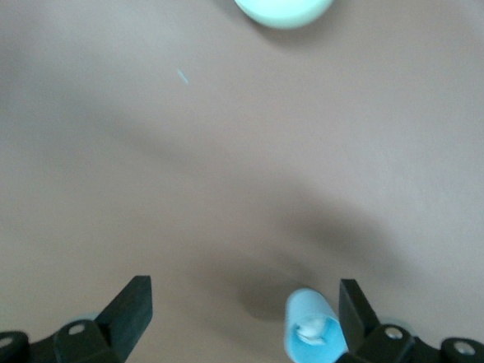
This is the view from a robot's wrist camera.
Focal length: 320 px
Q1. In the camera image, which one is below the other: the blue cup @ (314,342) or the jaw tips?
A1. The blue cup @ (314,342)

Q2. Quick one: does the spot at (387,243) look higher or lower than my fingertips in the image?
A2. Higher

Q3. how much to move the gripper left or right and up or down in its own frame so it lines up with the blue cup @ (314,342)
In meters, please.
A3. Right 0.074 m; down 0.184 m

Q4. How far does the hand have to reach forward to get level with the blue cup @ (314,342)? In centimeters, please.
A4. Approx. 24.5 cm

